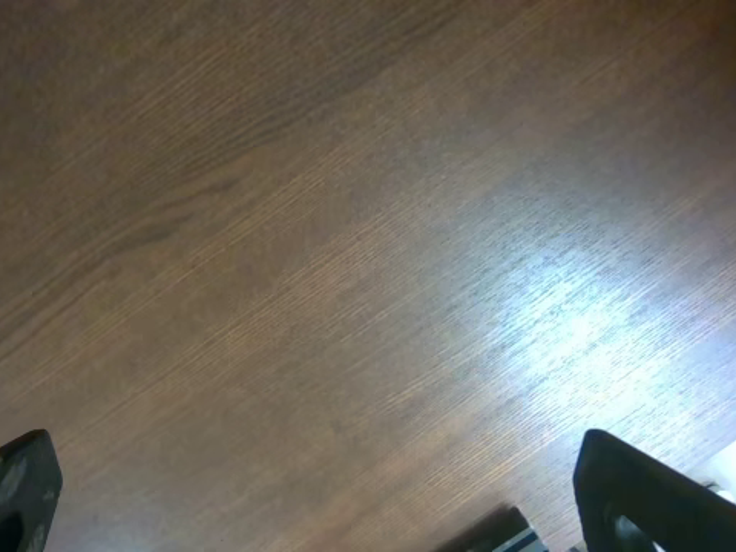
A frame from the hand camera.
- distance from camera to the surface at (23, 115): 27.9 cm
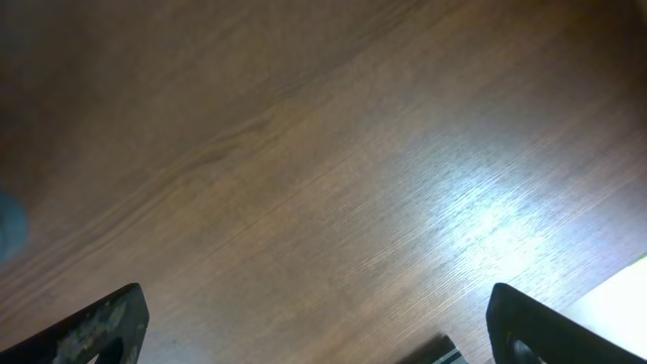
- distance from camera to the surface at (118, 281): 34.7 cm
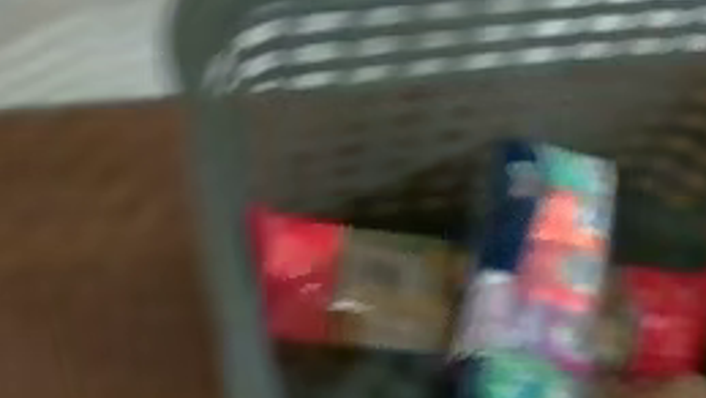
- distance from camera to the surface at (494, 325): 48.1 cm
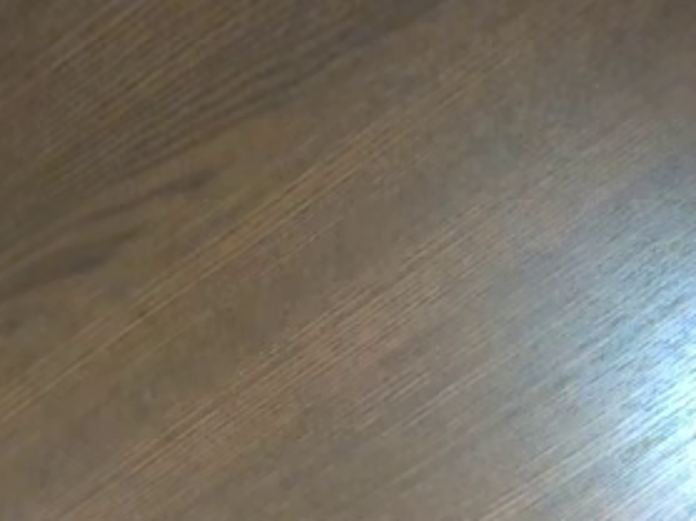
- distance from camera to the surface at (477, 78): 32.1 cm
